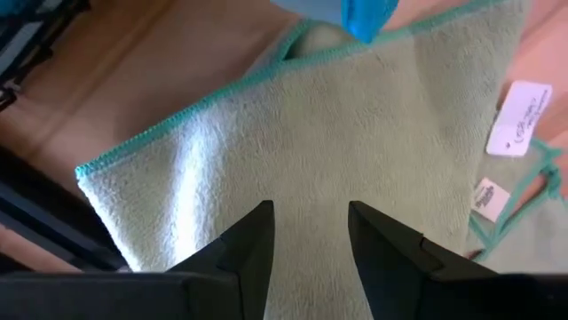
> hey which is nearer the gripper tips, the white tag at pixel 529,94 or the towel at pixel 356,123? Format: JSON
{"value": "towel"}
